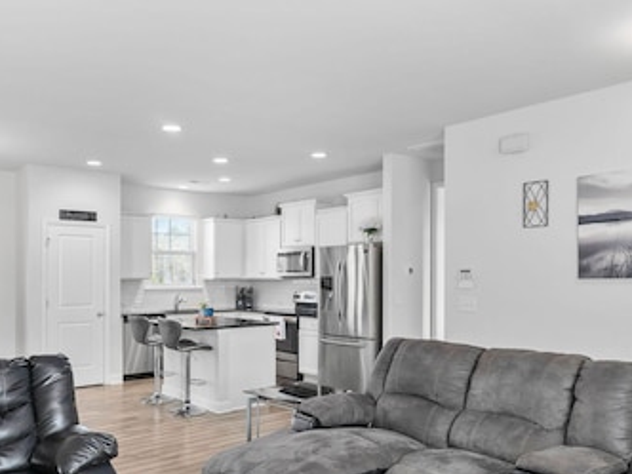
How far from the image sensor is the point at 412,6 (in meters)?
3.05

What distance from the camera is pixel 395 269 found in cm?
604

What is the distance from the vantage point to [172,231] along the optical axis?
8710 mm

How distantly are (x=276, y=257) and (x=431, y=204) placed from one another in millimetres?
2700

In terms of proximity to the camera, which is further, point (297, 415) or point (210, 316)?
point (210, 316)

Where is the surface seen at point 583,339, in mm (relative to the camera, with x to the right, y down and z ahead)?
(1941, 759, 4298)

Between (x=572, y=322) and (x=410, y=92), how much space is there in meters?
2.05

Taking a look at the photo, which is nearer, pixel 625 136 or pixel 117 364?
pixel 625 136

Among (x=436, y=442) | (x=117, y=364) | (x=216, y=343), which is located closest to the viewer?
(x=436, y=442)

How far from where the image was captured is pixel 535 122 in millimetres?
4696

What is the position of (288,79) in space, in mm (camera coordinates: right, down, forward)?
(-187, -1033, 4059)

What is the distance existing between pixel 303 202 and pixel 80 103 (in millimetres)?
3944

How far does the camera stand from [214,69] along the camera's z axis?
3.87 m

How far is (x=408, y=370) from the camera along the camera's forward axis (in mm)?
3618

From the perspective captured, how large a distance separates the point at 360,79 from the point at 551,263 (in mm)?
1990

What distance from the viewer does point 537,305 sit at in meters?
4.58

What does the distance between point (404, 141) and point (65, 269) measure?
429cm

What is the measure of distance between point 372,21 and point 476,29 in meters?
0.58

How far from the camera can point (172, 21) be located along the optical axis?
124 inches

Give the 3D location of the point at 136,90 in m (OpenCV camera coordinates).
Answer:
(-1.26, -1.01, 4.23)

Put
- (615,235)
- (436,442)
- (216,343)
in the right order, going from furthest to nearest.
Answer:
(216,343) > (615,235) > (436,442)

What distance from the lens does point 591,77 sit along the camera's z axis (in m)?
4.10

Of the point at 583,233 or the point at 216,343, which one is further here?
the point at 216,343
